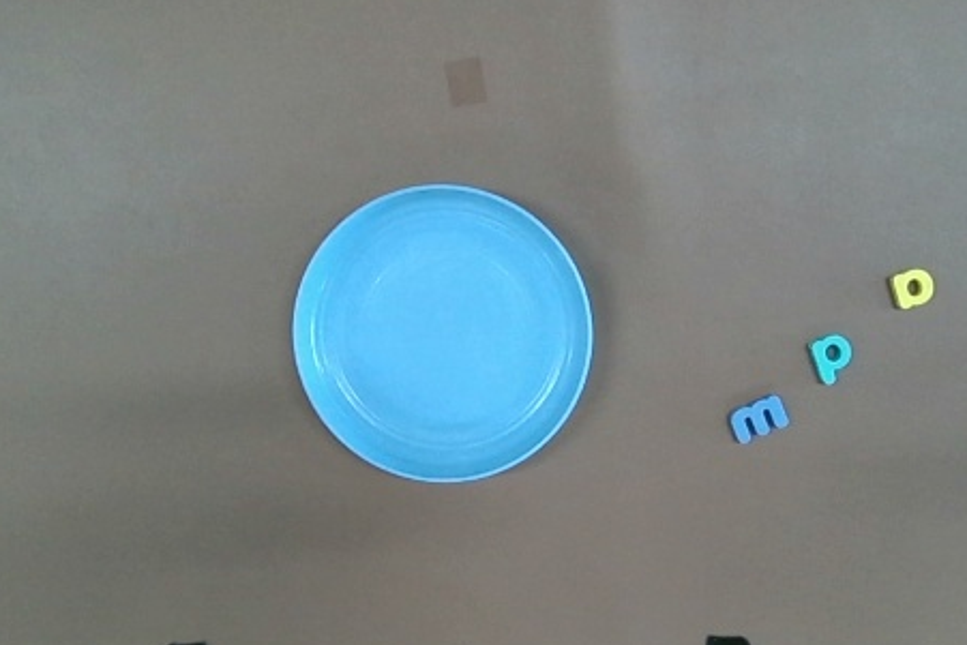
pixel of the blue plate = (442, 333)
